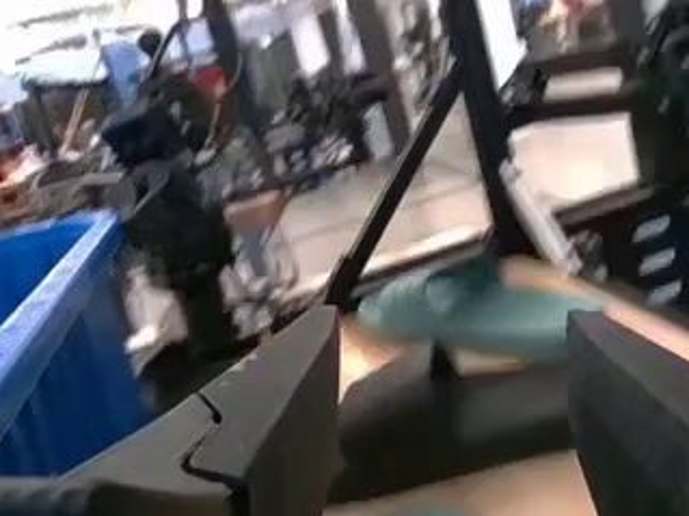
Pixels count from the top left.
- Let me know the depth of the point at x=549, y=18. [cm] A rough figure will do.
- Approx. 393 cm
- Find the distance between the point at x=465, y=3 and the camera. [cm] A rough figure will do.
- Approx. 76 cm
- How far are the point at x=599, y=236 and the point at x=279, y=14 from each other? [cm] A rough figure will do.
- Approx. 411 cm
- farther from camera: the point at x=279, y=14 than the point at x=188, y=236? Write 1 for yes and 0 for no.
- 1
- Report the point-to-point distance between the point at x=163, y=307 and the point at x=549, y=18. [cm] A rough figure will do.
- Approx. 374 cm
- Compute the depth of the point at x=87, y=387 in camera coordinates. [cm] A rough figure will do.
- Approx. 39 cm
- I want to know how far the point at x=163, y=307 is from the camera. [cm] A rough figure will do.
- Approx. 78 cm
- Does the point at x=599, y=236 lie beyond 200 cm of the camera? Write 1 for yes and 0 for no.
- 0
